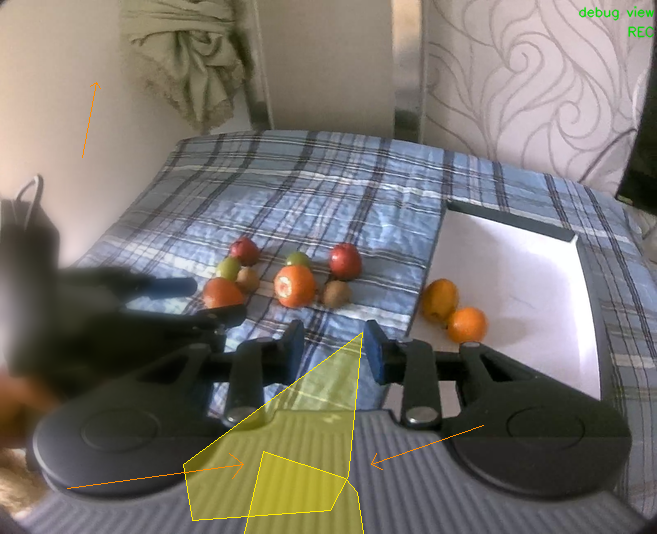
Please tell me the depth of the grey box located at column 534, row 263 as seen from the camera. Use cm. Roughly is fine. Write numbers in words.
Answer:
Twenty-nine centimetres
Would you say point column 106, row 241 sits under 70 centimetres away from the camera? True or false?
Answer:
True
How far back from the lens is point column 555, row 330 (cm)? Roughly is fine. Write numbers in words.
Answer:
Twenty-two centimetres
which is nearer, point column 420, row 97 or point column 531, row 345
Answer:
Point column 531, row 345
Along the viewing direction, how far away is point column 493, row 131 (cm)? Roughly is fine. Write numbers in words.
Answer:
Fifty-three centimetres
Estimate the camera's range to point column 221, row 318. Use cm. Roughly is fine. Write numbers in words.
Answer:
Twenty-one centimetres
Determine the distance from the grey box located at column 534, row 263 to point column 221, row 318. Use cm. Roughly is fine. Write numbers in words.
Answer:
Thirty-two centimetres
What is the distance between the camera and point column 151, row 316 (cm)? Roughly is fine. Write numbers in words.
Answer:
Sixteen centimetres
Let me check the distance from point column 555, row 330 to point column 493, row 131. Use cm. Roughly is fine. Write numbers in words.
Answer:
Forty-seven centimetres
